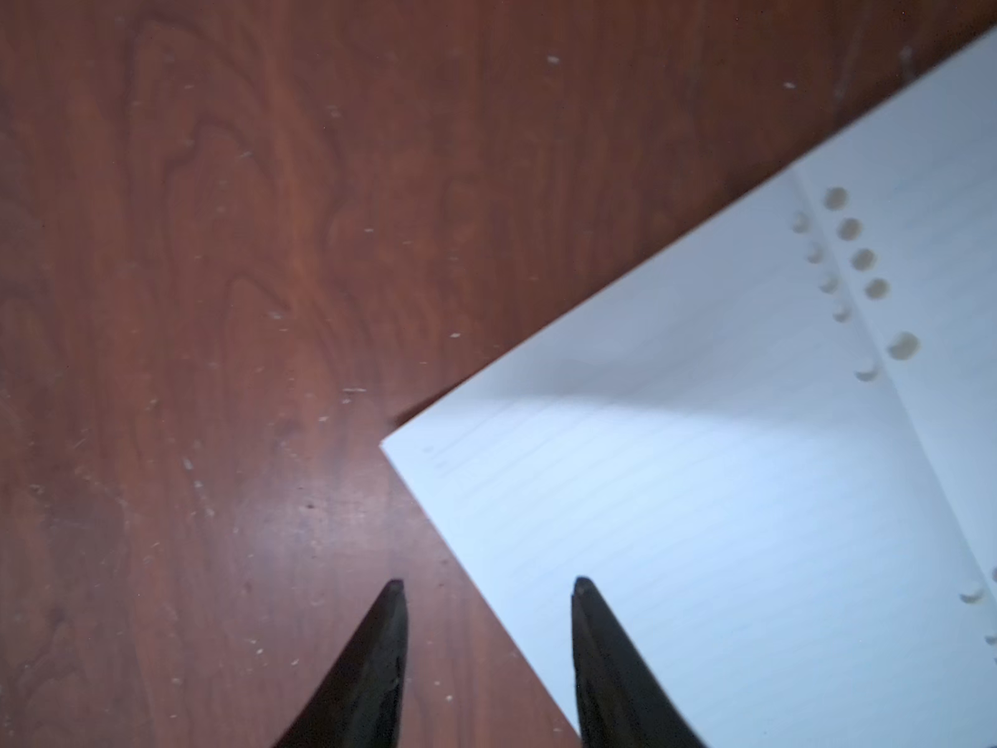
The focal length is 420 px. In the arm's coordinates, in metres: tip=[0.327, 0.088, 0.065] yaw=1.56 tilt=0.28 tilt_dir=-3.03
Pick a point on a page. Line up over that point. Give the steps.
Page: at (756, 518)
Where the gripper would land: (508, 494)
Error right in the picture ≈ 0.085 m
Error up in the picture ≈ -0.006 m
Picture right, in the arm's axes = (cos(yaw), sin(yaw)) = (cos(1.56), sin(1.56)) = (0.011, 1.000)
Picture up, in the arm's axes = (-sin(yaw), cos(yaw)) = (-1.000, 0.011)
Move = error right * picture right + error up * picture up = 0.085 * (0.011, 1.000) + (-0.006) * (-1.000, 0.011) = (0.007, 0.085) m
New position = tip + move = (0.327, 0.088) + (0.007, 0.085) = (0.334, 0.173) m
Length of the move = sqrt(0.007^2 + 0.085^2) = 0.085 m
Lined up before the move (within 0.02 m)? 0.085 >= 0.02, so no
